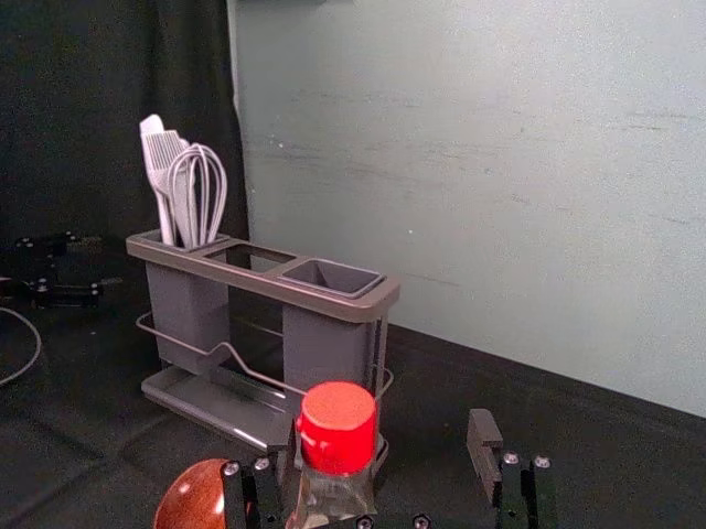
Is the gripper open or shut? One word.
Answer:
Open
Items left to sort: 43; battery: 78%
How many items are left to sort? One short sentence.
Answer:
There are 43 items left to sort.
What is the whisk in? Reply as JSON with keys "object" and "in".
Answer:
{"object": "whisk", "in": "left compartment of the utensil holder"}
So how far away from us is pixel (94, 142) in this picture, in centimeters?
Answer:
82.1 centimetres
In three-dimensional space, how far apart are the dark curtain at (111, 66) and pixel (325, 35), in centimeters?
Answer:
40.3 centimetres
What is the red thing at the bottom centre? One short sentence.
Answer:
It is the red cap of a clear bottle.
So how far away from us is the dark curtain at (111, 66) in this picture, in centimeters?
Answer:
80.1 centimetres
